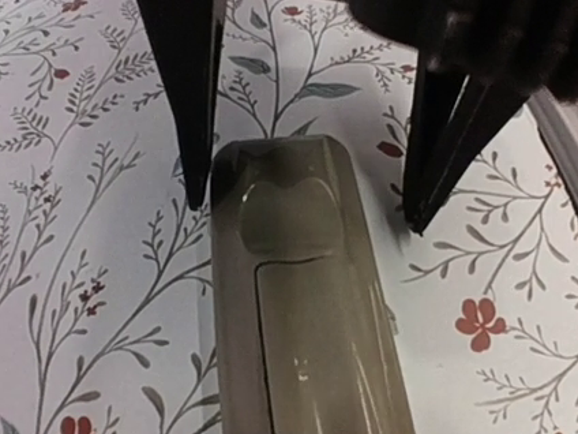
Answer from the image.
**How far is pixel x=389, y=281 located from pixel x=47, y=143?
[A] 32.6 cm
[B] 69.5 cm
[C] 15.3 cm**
C

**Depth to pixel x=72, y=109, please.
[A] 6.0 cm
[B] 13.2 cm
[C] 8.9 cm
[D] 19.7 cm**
D

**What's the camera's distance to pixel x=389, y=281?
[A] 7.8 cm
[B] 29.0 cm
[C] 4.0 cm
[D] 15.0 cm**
D

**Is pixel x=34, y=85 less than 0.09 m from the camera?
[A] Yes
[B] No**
B

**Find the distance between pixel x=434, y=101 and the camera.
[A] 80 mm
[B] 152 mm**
B

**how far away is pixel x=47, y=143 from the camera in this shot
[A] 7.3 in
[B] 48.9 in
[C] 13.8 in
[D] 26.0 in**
A

